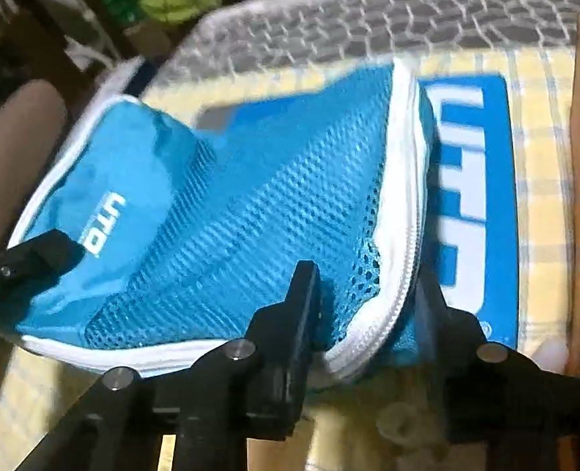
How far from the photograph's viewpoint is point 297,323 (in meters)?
0.093

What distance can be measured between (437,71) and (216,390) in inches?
12.33

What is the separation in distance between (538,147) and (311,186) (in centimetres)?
17.1

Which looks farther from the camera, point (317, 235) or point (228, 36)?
point (228, 36)

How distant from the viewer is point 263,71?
404 mm

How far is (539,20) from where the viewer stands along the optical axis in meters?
0.287

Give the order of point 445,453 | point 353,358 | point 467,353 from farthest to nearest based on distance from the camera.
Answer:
1. point 445,453
2. point 353,358
3. point 467,353

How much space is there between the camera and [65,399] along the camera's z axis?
29.4cm

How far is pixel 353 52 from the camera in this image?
1.188ft

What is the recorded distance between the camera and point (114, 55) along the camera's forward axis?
1144 millimetres

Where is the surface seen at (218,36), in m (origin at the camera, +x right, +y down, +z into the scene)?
(-0.105, -0.262, 0.500)

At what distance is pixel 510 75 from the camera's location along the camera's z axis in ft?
0.882

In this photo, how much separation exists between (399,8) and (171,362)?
0.404 metres

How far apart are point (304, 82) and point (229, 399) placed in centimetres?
34.1

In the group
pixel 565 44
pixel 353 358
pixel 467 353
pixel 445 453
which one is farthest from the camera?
pixel 565 44

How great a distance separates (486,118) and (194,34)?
49.0 centimetres

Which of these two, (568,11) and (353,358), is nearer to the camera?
(353,358)

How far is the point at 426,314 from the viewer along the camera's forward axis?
0.312 ft

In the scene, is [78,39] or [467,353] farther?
[78,39]

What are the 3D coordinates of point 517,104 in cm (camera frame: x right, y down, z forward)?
(16.5, -9.3, 25.4)

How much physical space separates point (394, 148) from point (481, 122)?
0.235 feet

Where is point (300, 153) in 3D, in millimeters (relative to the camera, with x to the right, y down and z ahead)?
(5, -37, 181)

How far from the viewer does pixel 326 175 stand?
0.167 meters
